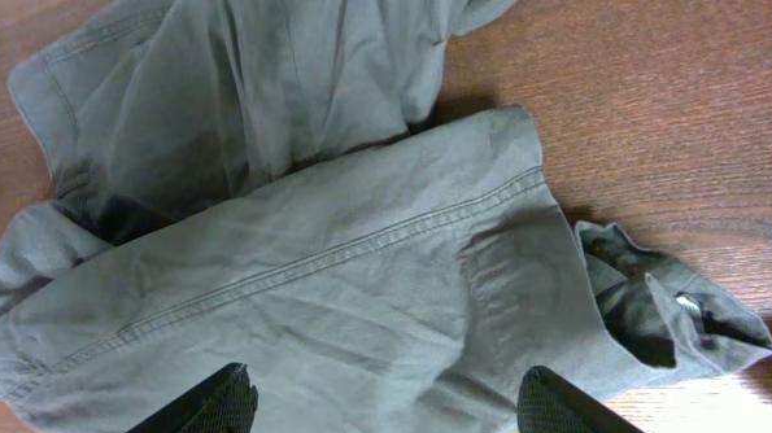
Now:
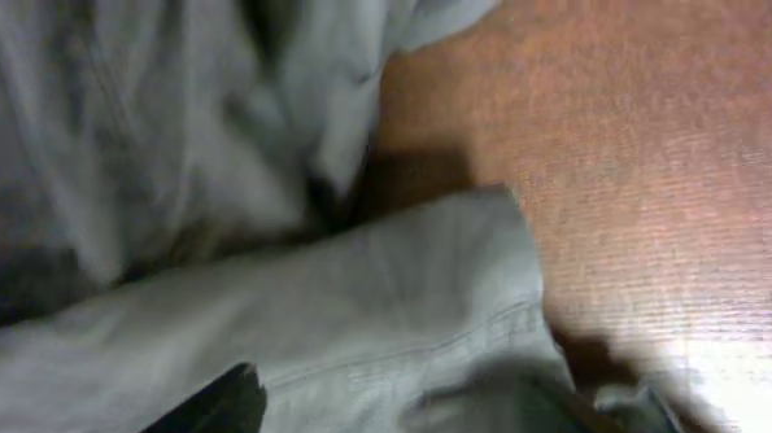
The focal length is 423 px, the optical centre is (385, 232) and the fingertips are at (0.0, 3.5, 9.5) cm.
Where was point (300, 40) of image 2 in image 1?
[401, 24]
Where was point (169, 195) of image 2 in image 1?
[320, 119]
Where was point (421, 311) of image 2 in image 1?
[470, 175]
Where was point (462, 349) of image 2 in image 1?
[496, 201]
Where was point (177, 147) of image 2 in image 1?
[328, 89]
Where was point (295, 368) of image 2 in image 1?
[393, 218]
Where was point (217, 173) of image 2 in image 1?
[352, 101]
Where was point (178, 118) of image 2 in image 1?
[331, 71]
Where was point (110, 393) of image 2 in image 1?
[279, 240]
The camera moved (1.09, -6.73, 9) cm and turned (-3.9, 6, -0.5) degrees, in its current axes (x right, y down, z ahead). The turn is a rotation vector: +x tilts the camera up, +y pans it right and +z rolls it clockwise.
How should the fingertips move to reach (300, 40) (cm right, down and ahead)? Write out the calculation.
Same point in image 1: (401, 24)
Lens distortion: small
With the camera's turn undone = (401, 24) rotated by (3.9, -6, 0.5) degrees = (358, -13)
Disparity in x = 358 - 300 = 58 px
Pixels from centre = 358 - 385 = -27 px
Depth = (focal length × move right - pixels from centre × move ahead) / disparity = (423 × 1.09 - (-27) × 9) / 58 = (461.07 - (-243)) / 58 = 704.07 / 58 = 12.1 cm
Right of the camera = (x - centre x) × depth / focal length = (300 - 385) × 12.1 / 423 = -2.4 cm
Down from the camera = (y - centre y) × depth / focal length = (40 - 232) × 12.1 / 423 = -5.5 cm
Offset = (right, down, depth) - fingertips = (-2.4, -5.5, 12.1) - (0.0, 3.5, 9.5) = (-2.4, -9.0, 2.6) cm
Between the fingers? no
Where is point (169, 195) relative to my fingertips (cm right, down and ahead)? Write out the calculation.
Same point in image 1: (320, 119)
Lens distortion: small
With the camera's turn undone = (320, 119) rotated by (3.9, -6, 0.5) degrees = (273, 84)
Disparity in y = 84 - 195 = -111 px
Pixels from centre = 84 - 232 = -148 px
Depth = (focal length × move down - pixels from centre × move ahead) / disparity = (423 × (-6.73) - (-148) × 9) / (-111) = (-2846.79 - (-1332)) / (-111) = -1514.79 / (-111) = 13.6 cm
Right of the camera = (x - centre x) × depth / focal length = (169 - 385) × 13.6 / 423 = -6.9 cm
Down from the camera = (y - centre y) × depth / focal length = (195 - 232) × 13.6 / 423 = -1.2 cm
Offset = (right, down, depth) - fingertips = (-6.9, -1.2, 13.6) - (0.0, 3.5, 9.5) = (-6.9, -4.7, 4.1) cm
Between the fingers? no
